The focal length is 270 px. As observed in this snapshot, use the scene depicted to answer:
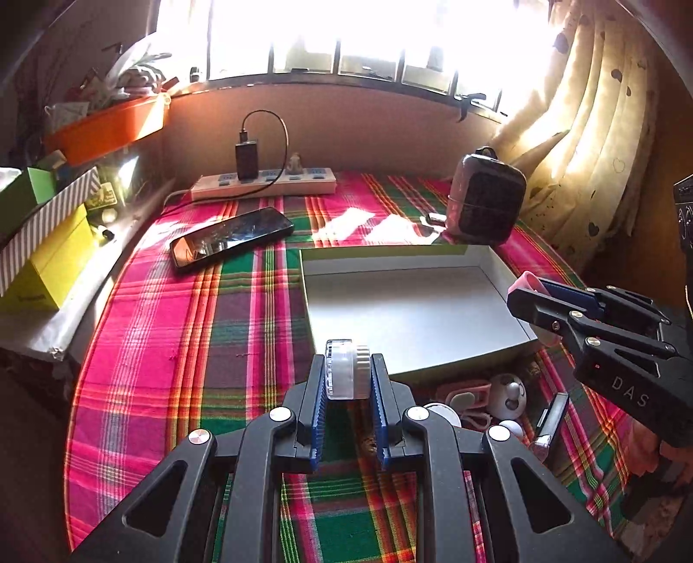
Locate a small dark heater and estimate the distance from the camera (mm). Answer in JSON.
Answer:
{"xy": [485, 201], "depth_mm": 327}

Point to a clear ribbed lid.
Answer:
(346, 369)

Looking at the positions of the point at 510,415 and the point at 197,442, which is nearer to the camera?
the point at 197,442

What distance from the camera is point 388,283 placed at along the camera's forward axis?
288 mm

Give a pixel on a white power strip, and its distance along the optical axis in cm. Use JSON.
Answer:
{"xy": [264, 182], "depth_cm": 40.7}

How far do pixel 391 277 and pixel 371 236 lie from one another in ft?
0.279

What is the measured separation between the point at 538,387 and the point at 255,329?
0.284m

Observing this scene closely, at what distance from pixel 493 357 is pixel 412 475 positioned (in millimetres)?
115

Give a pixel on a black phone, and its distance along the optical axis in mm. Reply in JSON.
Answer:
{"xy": [231, 238], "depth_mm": 304}

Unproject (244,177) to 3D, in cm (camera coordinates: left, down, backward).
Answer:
(17.6, -20.3, -40.8)

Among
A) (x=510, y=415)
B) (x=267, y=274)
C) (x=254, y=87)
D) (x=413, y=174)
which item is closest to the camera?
(x=510, y=415)

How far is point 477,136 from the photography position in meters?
0.525

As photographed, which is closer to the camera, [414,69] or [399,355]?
[399,355]

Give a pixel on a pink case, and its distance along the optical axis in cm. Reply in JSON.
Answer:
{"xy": [465, 386], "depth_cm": 18.6}

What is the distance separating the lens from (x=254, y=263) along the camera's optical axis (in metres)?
0.292

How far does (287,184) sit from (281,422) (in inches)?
16.41

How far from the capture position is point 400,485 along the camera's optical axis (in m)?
0.147

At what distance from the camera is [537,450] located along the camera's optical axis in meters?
0.145

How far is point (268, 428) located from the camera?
0.070 metres

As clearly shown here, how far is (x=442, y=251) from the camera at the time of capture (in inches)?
11.81

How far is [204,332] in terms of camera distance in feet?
0.719

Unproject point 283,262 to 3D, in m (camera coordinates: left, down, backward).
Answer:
(0.072, -0.037, -0.298)
